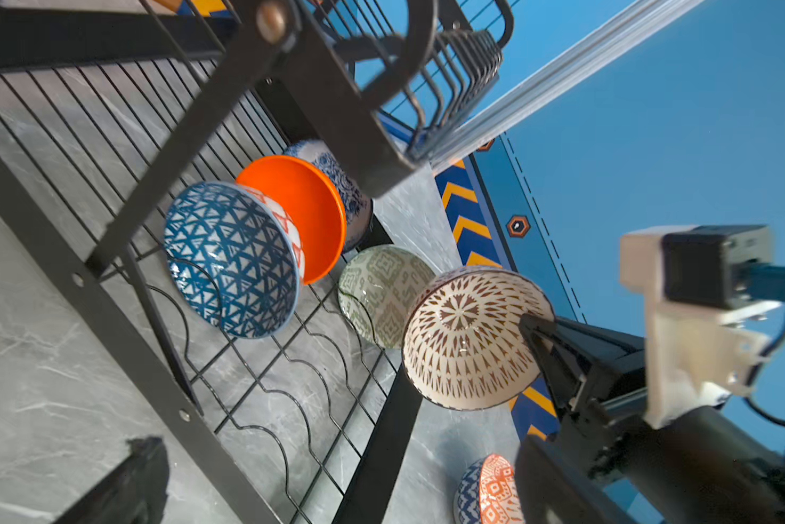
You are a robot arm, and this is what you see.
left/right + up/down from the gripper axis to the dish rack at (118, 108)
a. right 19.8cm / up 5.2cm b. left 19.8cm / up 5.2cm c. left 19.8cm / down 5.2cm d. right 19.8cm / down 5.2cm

b

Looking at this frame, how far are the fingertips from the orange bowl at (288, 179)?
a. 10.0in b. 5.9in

a

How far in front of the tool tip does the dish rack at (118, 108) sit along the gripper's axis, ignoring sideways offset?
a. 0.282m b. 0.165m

a

